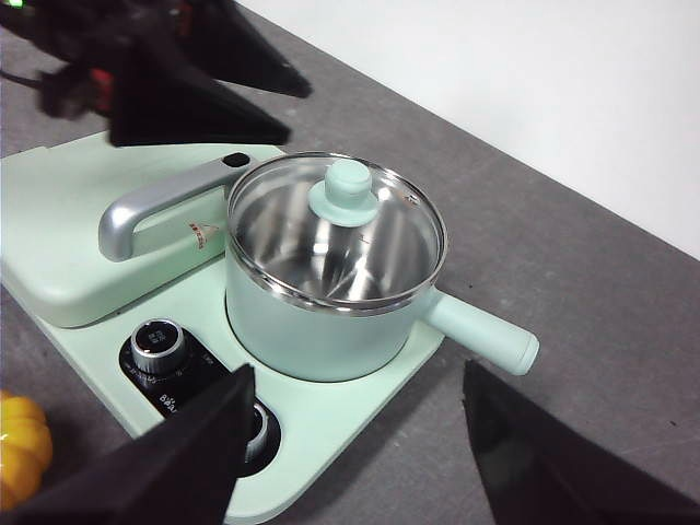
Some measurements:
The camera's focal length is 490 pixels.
Q1. Turning the camera which way, left or right, would succeed in moving the knob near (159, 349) toward the centre of the frame?
A1. Left

Q2. Suppose the knob got nudged directly toward the pumpkin. Would it move to the left or right in the image?
A2. Left

Q3. Sweeping your gaze down the frame from its upper edge, which would you notice first, the pumpkin or the knob?
A3. The knob

Q4. The pumpkin never gets reached by a sideways scan starting at the image centre if the scan goes which way, right or left?
A4. Right

